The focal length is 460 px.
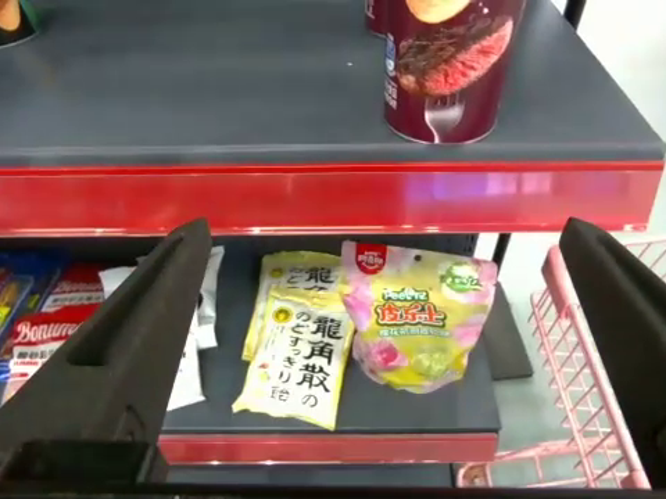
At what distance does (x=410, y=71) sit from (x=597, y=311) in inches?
6.40

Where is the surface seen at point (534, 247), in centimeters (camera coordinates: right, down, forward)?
(64.8, -0.7, 144.1)

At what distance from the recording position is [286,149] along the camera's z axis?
0.820 feet

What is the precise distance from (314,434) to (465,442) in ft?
0.615

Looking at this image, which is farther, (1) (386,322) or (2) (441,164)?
(1) (386,322)

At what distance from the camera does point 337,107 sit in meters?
0.280

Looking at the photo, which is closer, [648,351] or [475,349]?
[648,351]

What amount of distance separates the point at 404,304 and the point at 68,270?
0.561 metres

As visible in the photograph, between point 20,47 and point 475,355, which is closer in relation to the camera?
point 20,47

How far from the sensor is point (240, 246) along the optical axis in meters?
0.750

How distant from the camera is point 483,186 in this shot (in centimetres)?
25.0

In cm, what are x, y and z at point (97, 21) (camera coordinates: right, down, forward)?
(-21.1, -20.6, 41.6)

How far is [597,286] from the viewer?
0.342ft

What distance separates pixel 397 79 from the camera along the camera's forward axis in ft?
0.773

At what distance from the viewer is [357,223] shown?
0.855ft

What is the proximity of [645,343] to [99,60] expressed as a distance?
39.1 cm

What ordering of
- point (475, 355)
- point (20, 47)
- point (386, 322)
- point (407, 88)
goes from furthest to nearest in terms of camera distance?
point (475, 355), point (386, 322), point (20, 47), point (407, 88)

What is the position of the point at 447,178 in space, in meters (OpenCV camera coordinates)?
(0.063, -0.039, 0.248)

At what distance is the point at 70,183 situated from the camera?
0.256 metres

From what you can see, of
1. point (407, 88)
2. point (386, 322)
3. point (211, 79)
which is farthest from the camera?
point (386, 322)

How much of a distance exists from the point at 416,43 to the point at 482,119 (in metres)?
0.055

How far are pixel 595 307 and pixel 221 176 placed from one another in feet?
0.651

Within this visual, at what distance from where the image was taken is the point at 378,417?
573mm
